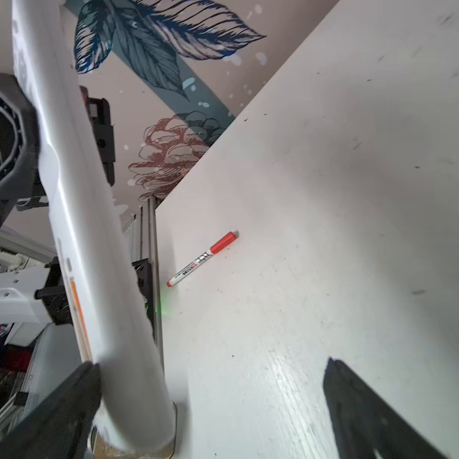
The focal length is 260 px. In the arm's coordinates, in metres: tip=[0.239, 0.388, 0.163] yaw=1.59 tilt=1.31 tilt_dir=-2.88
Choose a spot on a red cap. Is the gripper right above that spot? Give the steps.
Red cap: at (231, 236)
Where the gripper would land: (359, 421)
Error right in the picture ≈ -0.091 m
Error up in the picture ≈ 0.203 m
Picture right, in the arm's axes = (cos(yaw), sin(yaw)) = (cos(1.59), sin(1.59)) = (-0.019, 1.000)
Picture up, in the arm's axes = (-sin(yaw), cos(yaw)) = (-1.000, -0.019)
Move = error right × picture right + error up × picture up = -0.091 × (-0.019, 1.000) + 0.203 × (-1.000, -0.019) = (-0.201, -0.095) m
Goal = tip + move = (0.239, 0.388) + (-0.201, -0.095) = (0.038, 0.293) m
Length of the move = √((-0.201)² + (-0.095)²) = 0.222 m
Lined up (within 0.02 m)? 0.222 ≥ 0.02, so no
